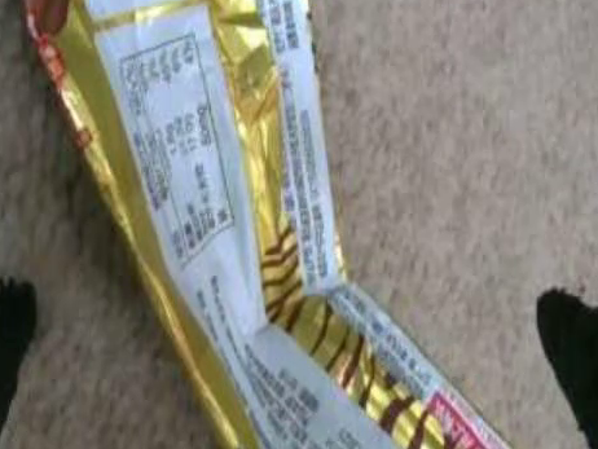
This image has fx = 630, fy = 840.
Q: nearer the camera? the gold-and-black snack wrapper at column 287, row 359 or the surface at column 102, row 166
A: The surface at column 102, row 166.
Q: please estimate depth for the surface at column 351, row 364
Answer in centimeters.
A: Around 14.2 centimeters.
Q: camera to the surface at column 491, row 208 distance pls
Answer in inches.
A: Around 9.5 inches.
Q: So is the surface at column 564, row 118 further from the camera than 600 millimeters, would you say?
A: No.
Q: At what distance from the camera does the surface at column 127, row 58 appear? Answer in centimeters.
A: Around 11.4 centimeters.
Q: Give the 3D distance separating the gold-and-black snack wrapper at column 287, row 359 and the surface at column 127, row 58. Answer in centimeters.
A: Around 5.8 centimeters.
